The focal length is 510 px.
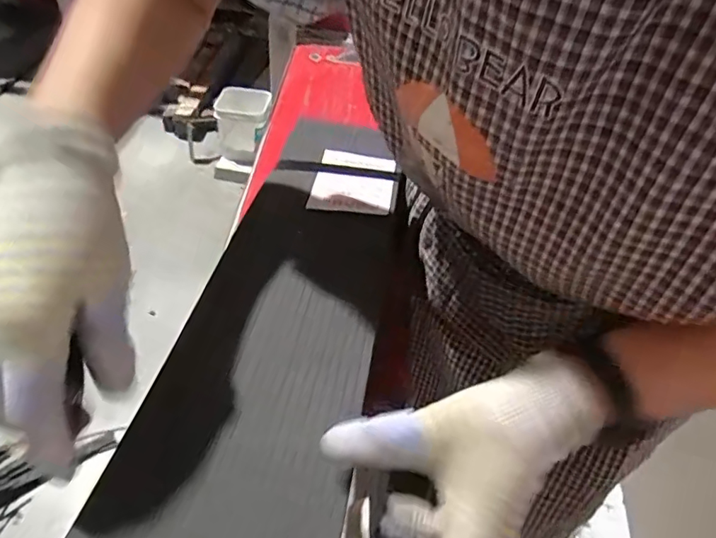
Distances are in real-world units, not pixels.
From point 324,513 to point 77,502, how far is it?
122.6 centimetres

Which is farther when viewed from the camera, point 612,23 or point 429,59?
point 429,59

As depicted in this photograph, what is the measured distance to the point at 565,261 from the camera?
272 mm

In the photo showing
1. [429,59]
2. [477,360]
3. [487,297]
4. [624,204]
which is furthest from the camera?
[477,360]

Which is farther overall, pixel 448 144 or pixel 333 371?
pixel 333 371

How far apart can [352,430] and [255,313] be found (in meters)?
0.133

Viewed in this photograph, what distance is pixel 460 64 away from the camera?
0.226 metres

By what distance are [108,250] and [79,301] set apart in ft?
0.092

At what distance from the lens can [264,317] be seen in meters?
0.367

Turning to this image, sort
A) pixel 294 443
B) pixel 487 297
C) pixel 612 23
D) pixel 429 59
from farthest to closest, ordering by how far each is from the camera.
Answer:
pixel 487 297 → pixel 294 443 → pixel 429 59 → pixel 612 23

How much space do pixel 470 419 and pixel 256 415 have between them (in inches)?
4.96

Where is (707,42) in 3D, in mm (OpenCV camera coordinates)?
(119, -77, 175)

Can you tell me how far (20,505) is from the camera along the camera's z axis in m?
1.150

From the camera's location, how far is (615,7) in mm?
172

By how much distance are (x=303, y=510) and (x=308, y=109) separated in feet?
2.051

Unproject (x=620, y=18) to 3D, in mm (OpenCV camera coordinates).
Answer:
(89, -85, 174)

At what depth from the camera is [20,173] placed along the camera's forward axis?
24.5 cm

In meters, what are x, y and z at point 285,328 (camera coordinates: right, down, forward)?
(-0.051, 0.042, 0.361)

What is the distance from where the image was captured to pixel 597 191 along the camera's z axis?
0.236 metres

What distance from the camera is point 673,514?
1.190 meters

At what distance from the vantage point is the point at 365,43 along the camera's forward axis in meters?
0.292

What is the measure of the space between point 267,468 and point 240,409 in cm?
4.1

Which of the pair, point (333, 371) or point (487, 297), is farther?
point (487, 297)
